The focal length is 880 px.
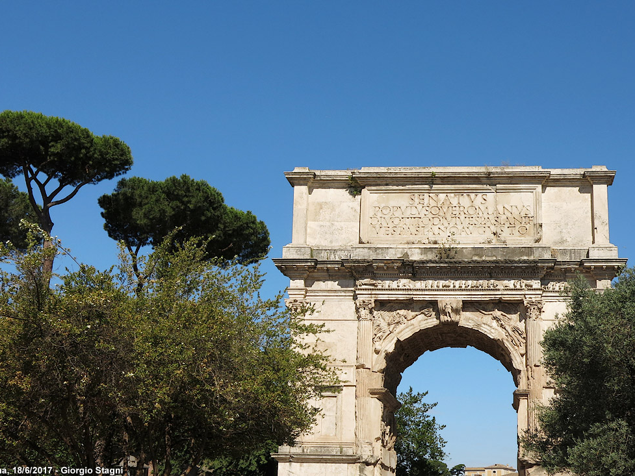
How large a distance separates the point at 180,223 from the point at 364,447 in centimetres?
1165

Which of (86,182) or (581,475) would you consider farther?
(86,182)

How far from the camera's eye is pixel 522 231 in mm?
21704

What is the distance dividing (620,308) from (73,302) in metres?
9.69

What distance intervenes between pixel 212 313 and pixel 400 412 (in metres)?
23.6

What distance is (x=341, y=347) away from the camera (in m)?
21.2

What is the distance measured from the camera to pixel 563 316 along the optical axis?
1907cm

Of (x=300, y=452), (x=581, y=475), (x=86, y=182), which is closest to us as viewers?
(x=581, y=475)

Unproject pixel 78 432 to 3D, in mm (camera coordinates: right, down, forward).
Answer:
(-4356, 3539, 15974)

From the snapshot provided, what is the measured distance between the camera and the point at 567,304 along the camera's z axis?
17309 millimetres

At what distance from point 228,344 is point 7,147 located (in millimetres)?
13308

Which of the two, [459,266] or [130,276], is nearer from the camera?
[130,276]

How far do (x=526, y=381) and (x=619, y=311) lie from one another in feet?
15.7

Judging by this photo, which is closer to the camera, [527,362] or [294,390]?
[294,390]

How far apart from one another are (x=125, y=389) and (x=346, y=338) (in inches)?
291

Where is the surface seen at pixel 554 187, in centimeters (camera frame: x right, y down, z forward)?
(592, -126, 2213)

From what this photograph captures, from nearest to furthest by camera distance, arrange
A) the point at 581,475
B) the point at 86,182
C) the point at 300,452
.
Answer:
1. the point at 581,475
2. the point at 300,452
3. the point at 86,182

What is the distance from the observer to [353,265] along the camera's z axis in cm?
2143

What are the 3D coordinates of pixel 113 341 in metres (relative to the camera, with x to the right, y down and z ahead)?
(-3.50, 1.77, 15.05)

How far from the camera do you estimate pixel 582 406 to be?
16.3 meters

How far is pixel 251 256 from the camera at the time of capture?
3175 centimetres

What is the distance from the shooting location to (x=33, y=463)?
15.8 m

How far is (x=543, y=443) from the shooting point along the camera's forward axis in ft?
57.4
